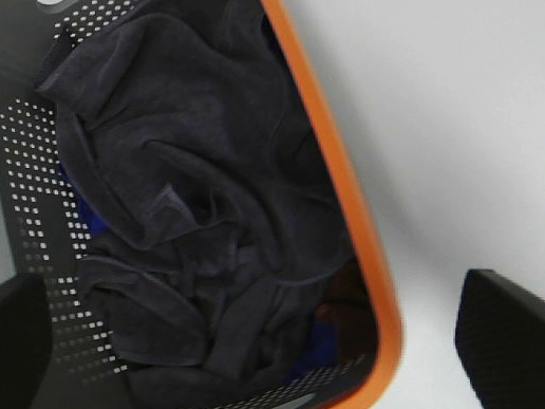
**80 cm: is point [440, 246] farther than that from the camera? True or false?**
false

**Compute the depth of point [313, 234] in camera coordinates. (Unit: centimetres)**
37.6 cm

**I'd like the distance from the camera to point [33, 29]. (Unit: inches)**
17.5 in

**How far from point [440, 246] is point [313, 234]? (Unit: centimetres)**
13.5 cm

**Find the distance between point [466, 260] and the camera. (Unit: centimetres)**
44.2 cm

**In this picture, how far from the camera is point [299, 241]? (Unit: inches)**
15.2 in

